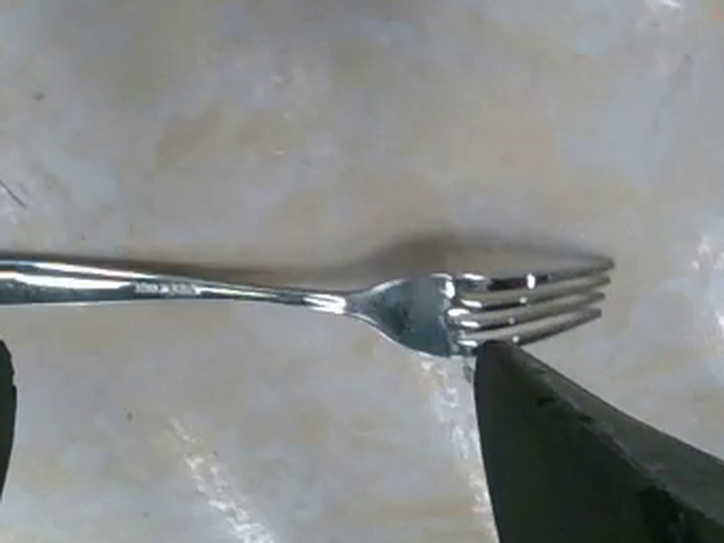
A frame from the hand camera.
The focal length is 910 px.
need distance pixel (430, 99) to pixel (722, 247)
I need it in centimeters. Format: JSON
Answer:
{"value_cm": 8.0}
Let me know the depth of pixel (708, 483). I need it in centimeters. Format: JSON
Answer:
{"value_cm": 9.2}
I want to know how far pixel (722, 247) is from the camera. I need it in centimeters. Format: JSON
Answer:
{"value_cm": 22.3}
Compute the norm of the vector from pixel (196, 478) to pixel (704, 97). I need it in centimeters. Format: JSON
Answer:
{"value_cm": 16.8}
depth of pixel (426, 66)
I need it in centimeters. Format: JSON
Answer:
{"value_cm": 19.4}
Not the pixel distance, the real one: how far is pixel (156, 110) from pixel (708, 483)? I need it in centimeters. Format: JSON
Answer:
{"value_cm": 14.2}
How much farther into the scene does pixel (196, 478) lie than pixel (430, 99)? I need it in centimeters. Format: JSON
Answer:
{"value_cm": 6.6}
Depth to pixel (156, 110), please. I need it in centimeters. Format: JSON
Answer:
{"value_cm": 19.7}
